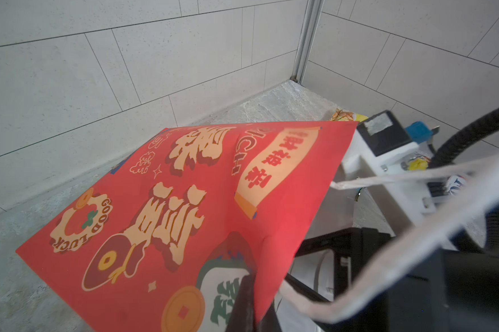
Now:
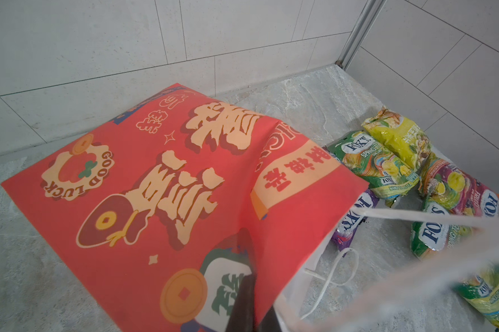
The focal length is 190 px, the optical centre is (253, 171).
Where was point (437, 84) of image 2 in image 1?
[380, 79]
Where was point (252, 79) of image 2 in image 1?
[212, 108]
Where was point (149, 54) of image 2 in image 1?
[101, 106]
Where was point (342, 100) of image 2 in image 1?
[299, 110]
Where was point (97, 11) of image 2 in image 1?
[39, 78]
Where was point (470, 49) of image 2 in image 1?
[397, 45]
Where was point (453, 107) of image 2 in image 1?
[400, 96]
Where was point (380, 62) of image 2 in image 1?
[329, 70]
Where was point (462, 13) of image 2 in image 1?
[382, 18]
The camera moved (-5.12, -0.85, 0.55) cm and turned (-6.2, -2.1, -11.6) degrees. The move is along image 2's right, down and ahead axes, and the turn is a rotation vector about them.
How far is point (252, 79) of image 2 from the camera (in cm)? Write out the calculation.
Same point in image 1: (212, 108)
Lens distortion: small, but non-square pixels can throw off triangulation
Estimated depth ≈ 49.7 cm
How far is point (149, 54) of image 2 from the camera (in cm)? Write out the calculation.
Same point in image 1: (101, 106)
Lens distortion: small, but non-square pixels can throw off triangulation
Estimated depth ≈ 33.6 cm
